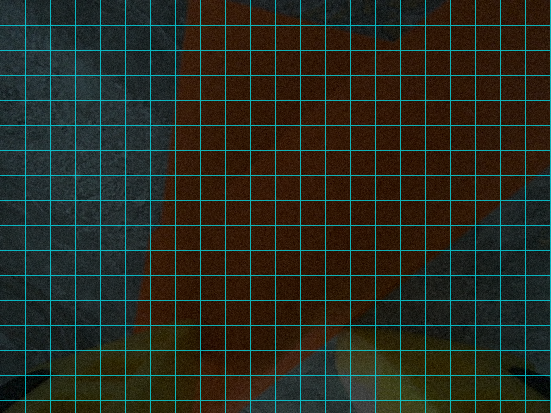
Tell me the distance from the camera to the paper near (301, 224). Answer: 77 millimeters.
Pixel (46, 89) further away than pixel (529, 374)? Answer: Yes.
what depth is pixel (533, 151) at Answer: That's 61 millimeters.
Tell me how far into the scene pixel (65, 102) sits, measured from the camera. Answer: It's about 92 millimeters away.
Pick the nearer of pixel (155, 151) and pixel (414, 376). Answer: Pixel (414, 376) is nearer.
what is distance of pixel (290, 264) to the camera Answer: 80 millimeters from the camera.
